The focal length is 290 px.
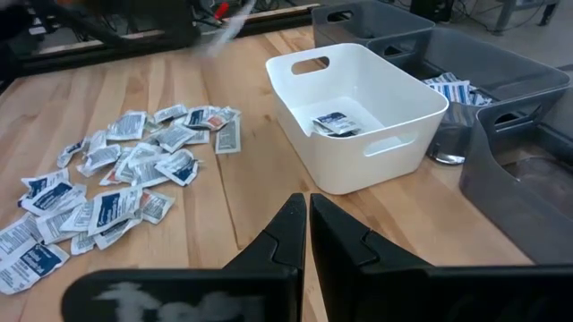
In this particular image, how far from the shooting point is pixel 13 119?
47.4cm

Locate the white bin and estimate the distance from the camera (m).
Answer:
[376,117], 0.390 m

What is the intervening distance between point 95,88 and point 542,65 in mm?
675

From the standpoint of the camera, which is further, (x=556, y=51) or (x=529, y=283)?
(x=556, y=51)

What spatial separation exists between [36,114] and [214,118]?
1.053 ft

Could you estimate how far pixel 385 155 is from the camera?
273 millimetres

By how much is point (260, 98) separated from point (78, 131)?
0.278m

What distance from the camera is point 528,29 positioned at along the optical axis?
2741 millimetres

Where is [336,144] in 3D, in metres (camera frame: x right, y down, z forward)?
(0.044, -0.012, 0.247)

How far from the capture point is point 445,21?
121.07 inches

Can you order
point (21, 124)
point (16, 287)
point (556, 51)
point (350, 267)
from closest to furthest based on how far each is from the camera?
point (350, 267) → point (16, 287) → point (21, 124) → point (556, 51)

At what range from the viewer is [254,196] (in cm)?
30.8

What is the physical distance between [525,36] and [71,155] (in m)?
3.522

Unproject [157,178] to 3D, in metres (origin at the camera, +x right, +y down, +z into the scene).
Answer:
(-0.147, 0.023, 0.334)

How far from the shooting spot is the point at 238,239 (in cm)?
27.0

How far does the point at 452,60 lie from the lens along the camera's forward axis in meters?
0.420

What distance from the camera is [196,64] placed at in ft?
1.938

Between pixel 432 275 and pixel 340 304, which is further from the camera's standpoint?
pixel 340 304
